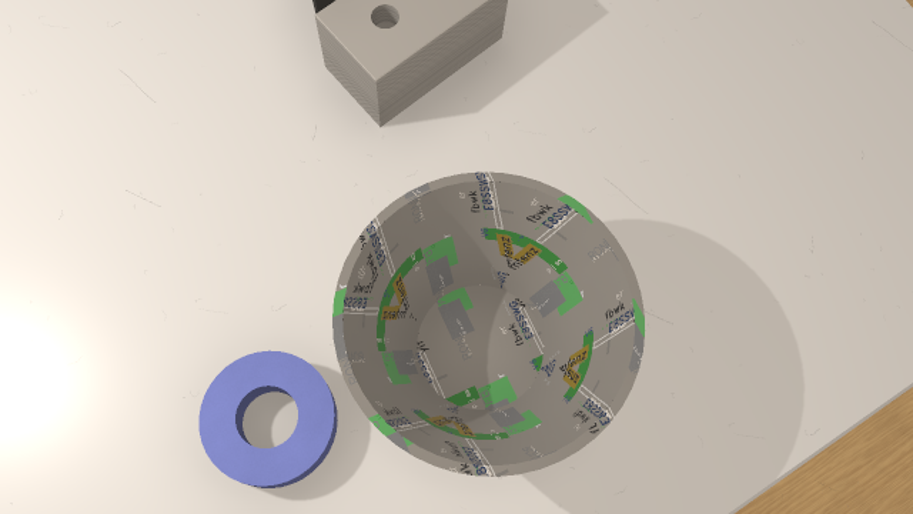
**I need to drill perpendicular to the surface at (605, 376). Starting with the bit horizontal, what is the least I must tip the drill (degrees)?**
27 deg

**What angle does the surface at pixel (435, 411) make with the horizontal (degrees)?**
62 deg

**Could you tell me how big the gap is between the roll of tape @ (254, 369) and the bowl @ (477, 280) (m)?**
0.033 m

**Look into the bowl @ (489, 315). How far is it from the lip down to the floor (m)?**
0.067 m

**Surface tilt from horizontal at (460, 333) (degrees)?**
0 deg

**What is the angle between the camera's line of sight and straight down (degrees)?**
19 deg

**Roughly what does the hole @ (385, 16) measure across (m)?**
0.016 m

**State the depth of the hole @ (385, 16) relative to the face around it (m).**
0.017 m

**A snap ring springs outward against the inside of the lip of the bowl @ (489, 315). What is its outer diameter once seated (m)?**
0.139 m

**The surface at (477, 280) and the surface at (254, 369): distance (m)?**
0.129 m

